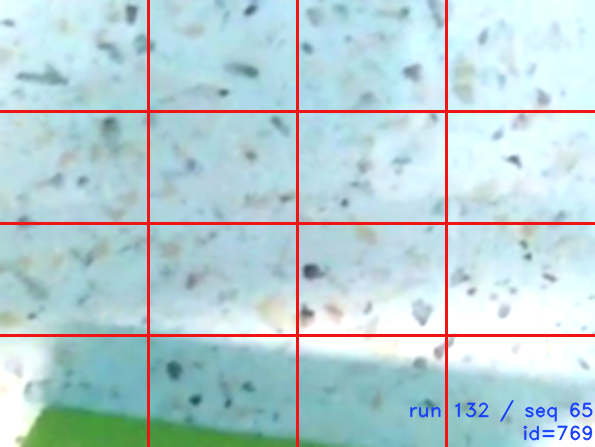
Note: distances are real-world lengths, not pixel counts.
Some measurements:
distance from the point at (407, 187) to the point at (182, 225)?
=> 2.7 cm
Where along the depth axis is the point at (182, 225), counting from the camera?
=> 10.7 cm
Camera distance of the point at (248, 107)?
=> 10.4 cm
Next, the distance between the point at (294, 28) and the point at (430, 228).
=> 2.8 cm
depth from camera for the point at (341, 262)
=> 10.8 cm
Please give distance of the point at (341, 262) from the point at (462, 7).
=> 3.1 cm
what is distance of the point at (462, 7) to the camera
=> 10.3 cm
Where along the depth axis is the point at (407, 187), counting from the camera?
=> 10.6 cm
